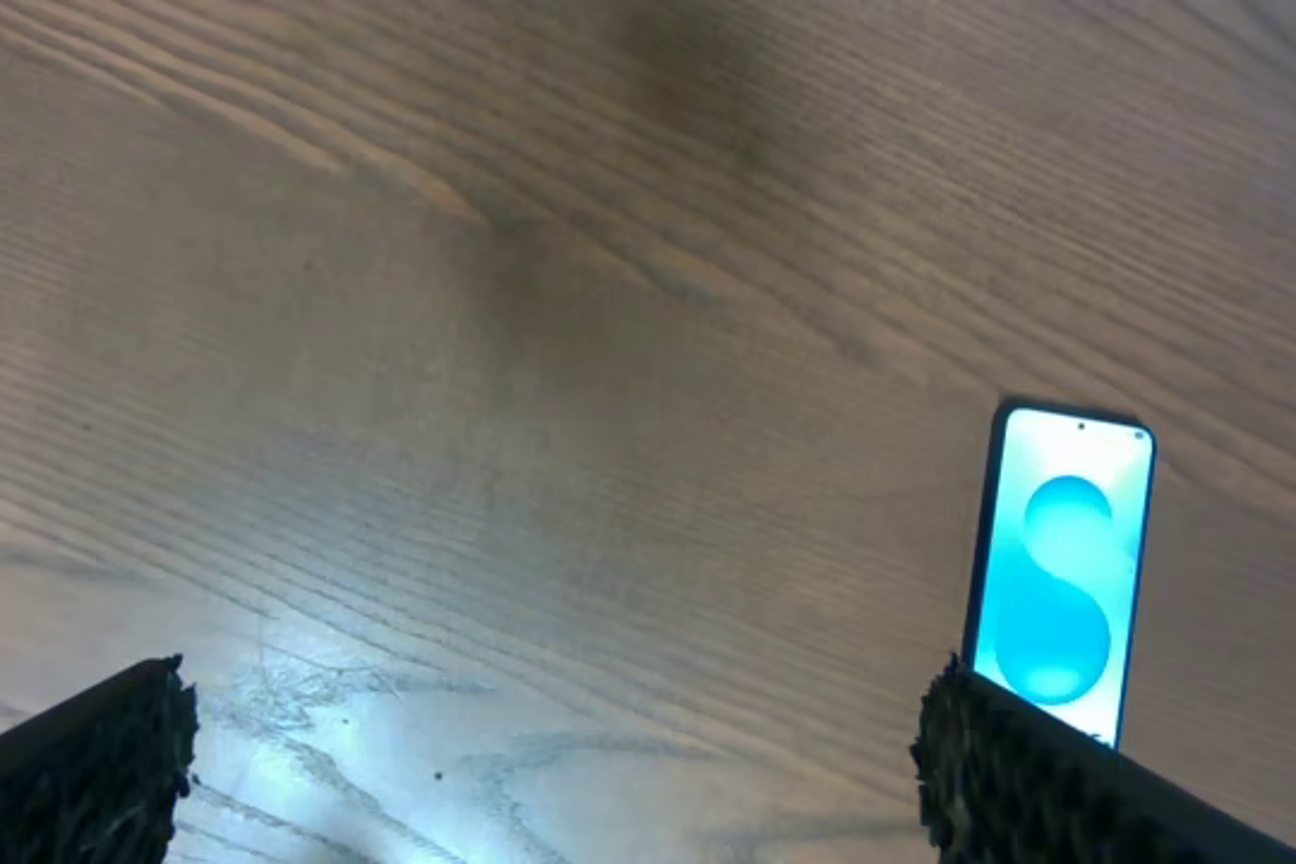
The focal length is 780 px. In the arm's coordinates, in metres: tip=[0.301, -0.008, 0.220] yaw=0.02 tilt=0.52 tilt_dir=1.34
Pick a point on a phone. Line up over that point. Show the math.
Phone: at (1071, 454)
Where the gripper would land: (481, 539)
Gap right in the image ~ 0.261 m
Gap up in the image ~ 0.038 m
Image right, in the arm's axes = (cos(yaw), sin(yaw)) = (cos(0.02), sin(0.02)) = (1.000, 0.020)
Image up, in the arm's axes = (-sin(yaw), cos(yaw)) = (-0.020, 1.000)
Move = gap right * image right + gap up * image up = 0.261 * (1.000, 0.020) + 0.038 * (-0.020, 1.000) = (0.260, 0.043) m
Goal = tip + move = (0.301, -0.008) + (0.260, 0.043) = (0.561, 0.035) m
Distance to move = sqrt(0.260**2 + 0.043**2) = 0.264 m
Already lined up (within 0.02 m)? 0.264 >= 0.02, so no
